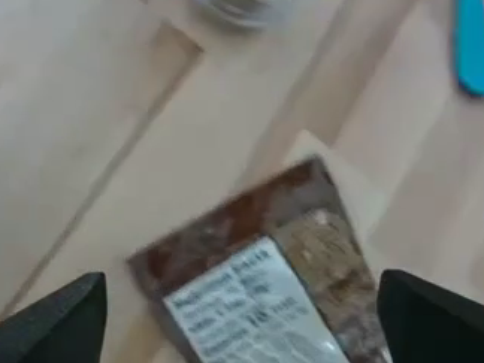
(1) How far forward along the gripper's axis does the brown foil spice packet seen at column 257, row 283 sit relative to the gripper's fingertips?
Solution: Roughly 4.7 cm ahead of the tips.
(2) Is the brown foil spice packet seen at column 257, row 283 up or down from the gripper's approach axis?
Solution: You'd move down.
